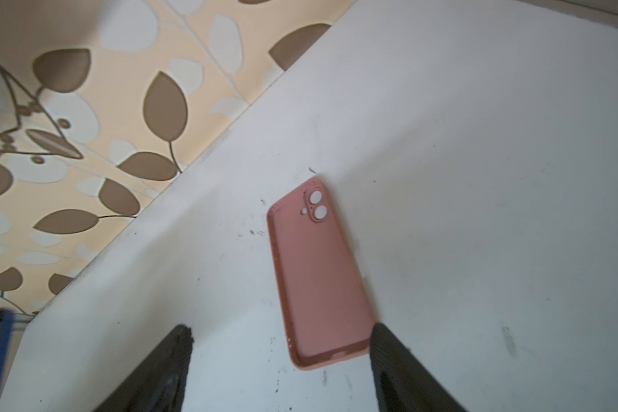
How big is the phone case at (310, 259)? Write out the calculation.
True size ≈ 15.3 cm
Opposite edges: (291, 192), (339, 360)
Size in pixels = √((339 − 291)² + (360 − 192)²) = 175 px
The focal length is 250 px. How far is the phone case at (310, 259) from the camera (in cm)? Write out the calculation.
Depth = focal length × true size ÷ size in pixels = 250 × 15.3 ÷ 175 = 21.9 cm
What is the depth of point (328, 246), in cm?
22.5
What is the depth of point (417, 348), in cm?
16.1
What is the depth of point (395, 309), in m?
0.178
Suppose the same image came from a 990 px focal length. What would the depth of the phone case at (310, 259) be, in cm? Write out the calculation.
Depth = focal length × true size ÷ size in pixels = 990 × 15.3 ÷ 175 = 86.6 cm
